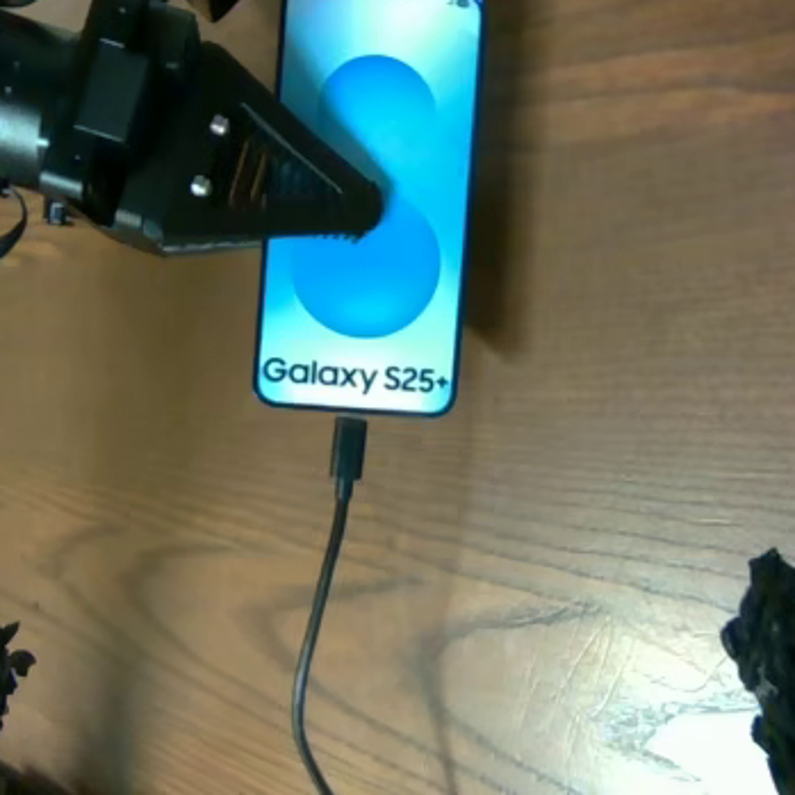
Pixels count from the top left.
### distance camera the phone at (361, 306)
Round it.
26 cm.

